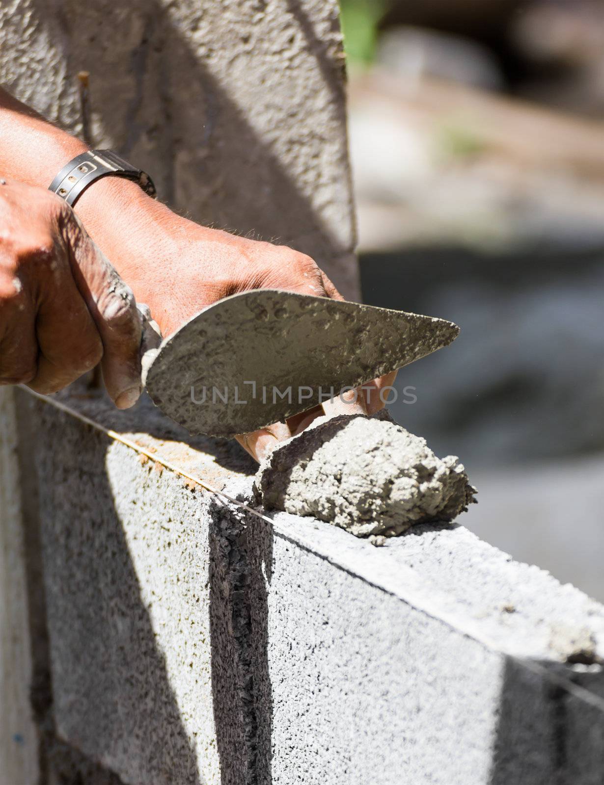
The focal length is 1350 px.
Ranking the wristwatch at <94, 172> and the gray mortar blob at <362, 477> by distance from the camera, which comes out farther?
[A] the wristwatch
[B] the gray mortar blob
A
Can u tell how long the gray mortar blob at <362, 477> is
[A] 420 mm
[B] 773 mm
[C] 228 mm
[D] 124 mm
D
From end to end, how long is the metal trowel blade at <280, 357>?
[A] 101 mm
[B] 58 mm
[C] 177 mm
C
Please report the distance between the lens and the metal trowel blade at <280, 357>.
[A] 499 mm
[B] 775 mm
B
